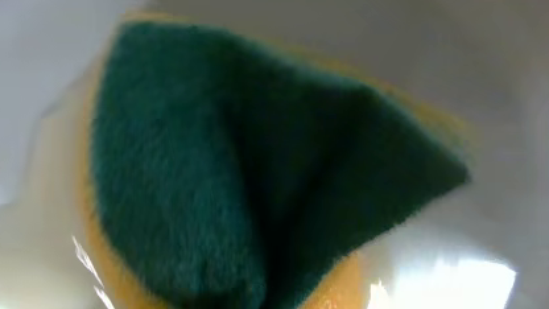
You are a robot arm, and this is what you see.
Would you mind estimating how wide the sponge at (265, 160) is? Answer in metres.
0.072 meters

